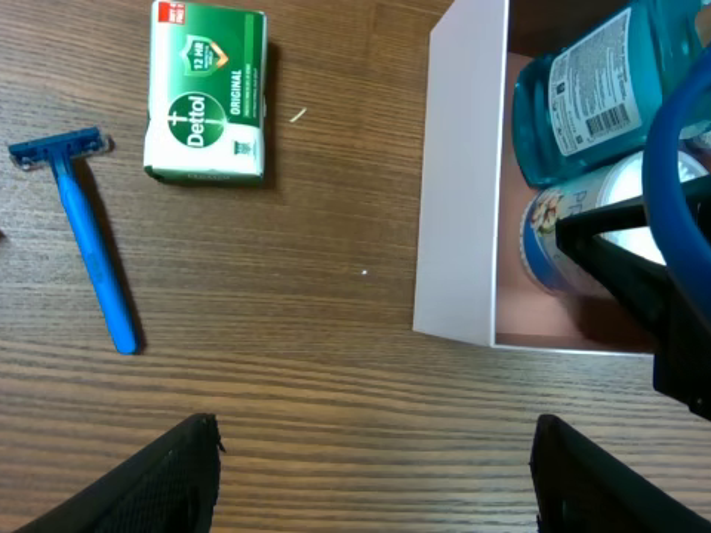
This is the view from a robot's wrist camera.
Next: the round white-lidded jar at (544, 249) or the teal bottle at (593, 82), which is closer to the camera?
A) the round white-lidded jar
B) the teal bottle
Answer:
B
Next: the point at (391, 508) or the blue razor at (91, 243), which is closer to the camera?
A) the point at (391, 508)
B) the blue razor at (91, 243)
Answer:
B
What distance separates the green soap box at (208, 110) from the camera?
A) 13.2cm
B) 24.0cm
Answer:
B
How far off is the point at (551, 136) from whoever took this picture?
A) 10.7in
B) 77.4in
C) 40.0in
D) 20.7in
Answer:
A
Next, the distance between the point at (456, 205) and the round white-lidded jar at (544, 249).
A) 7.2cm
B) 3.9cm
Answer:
A
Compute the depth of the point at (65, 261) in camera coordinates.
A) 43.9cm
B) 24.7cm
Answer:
B
